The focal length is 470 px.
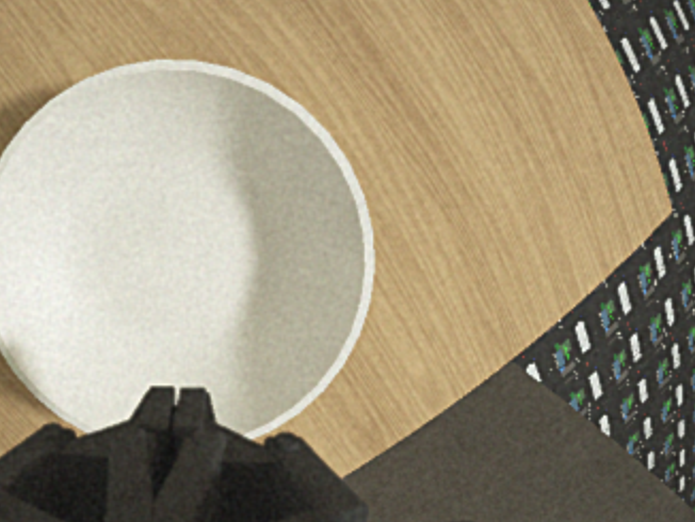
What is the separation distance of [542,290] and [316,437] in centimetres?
12.0

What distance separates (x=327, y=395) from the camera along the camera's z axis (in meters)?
0.186

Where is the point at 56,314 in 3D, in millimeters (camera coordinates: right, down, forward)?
(-101, 17, 141)

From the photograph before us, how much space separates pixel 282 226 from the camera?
0.162 meters

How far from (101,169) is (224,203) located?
44 mm

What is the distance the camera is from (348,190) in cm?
14.3

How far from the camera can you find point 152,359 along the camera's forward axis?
158mm

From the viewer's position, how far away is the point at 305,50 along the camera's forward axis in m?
0.159

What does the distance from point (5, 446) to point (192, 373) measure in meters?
0.098

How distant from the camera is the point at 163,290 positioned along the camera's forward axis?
0.157 metres

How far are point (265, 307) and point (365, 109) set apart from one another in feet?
0.268

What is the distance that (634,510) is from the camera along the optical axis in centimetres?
37.2

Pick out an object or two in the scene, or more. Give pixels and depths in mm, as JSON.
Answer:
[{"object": "bowl", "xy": [173, 248], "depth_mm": 156}]

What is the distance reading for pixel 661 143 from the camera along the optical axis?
1144 millimetres

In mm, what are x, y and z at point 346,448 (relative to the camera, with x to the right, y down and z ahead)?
(2, 80, 193)
